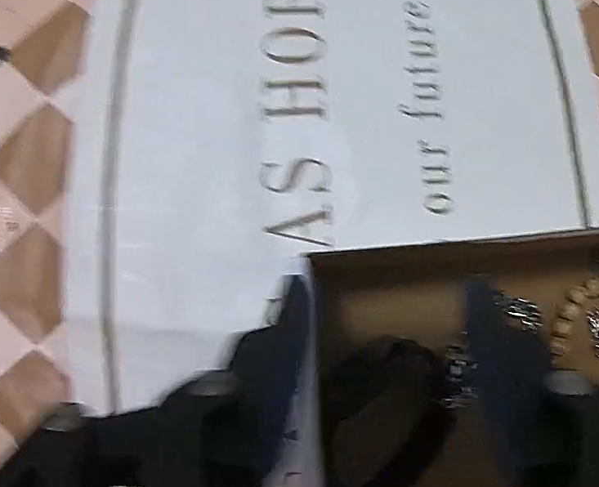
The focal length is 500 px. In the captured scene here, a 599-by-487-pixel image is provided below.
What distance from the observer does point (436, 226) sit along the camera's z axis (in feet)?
0.712

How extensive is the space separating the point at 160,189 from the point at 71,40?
0.099 m

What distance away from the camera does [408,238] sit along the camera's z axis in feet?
0.712

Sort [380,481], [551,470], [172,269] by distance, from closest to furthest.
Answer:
[551,470]
[380,481]
[172,269]

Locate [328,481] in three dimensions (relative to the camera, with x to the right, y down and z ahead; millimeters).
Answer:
(8, 102, 197)

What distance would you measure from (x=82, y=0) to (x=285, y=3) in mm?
116

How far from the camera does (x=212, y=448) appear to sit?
0.257 ft

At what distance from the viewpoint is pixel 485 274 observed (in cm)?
21.2

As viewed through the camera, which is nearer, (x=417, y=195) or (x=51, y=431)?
(x=51, y=431)

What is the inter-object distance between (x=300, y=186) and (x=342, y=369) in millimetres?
81

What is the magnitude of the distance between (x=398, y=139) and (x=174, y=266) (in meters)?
0.116

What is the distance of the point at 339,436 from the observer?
205mm

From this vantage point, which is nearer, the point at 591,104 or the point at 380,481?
the point at 380,481

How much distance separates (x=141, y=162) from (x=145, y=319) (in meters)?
0.071

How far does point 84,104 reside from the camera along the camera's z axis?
22.7 centimetres

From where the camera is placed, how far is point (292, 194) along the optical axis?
220mm

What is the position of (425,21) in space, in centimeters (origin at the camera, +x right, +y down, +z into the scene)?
(6.2, -11.1, 22.9)

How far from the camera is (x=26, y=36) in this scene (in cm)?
23.2

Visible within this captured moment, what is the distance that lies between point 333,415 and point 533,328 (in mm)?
97

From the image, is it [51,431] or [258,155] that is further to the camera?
[258,155]

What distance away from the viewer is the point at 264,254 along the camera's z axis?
0.714 feet

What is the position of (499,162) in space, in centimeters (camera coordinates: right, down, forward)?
(9.4, -3.7, 22.0)

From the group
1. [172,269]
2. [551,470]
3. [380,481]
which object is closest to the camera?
[551,470]
